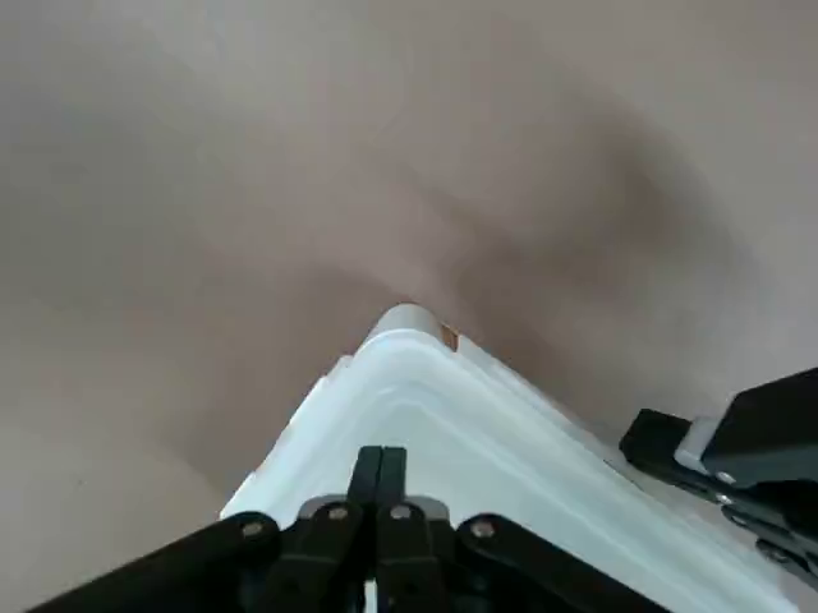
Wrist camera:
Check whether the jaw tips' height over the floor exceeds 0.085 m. Yes.
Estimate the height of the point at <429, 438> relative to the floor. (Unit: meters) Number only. 0.138
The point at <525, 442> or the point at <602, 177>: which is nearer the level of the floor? point at <602, 177>
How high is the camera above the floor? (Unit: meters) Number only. 0.283
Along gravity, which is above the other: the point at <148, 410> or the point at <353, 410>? point at <353, 410>
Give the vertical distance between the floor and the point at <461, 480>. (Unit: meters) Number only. 0.138
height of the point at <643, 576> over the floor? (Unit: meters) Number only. 0.133
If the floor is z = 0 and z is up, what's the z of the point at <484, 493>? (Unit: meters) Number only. 0.138
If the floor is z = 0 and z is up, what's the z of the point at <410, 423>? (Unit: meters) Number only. 0.138
